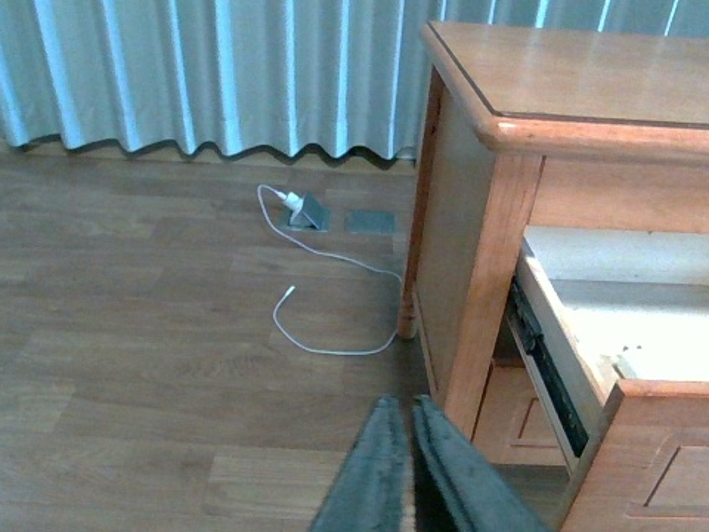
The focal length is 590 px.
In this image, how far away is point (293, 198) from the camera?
140.8 cm

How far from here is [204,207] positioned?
1.43 metres

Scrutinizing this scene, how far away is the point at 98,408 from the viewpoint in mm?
853

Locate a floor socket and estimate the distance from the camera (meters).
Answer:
(307, 210), 1.419 meters

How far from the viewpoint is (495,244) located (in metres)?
0.50

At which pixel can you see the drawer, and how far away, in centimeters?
(694, 451), 34.9 centimeters

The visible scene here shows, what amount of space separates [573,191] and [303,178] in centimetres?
118.6

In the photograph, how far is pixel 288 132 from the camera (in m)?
1.64

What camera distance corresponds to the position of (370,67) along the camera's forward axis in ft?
5.19

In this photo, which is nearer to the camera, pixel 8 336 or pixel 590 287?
pixel 590 287

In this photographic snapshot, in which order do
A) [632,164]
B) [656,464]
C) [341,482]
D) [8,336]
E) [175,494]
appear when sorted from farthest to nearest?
[8,336]
[175,494]
[632,164]
[656,464]
[341,482]

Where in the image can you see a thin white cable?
(318, 350)

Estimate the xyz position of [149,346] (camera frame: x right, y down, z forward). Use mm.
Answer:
(-346, 136, 981)

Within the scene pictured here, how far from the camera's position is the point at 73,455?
2.544ft

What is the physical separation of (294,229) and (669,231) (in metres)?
0.95

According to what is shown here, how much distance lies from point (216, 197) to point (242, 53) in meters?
0.39

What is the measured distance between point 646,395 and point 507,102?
243mm

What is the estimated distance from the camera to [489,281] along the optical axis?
0.52 metres

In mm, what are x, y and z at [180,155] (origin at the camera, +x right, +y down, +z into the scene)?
(-500, -315, 1704)

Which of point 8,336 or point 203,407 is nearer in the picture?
point 203,407
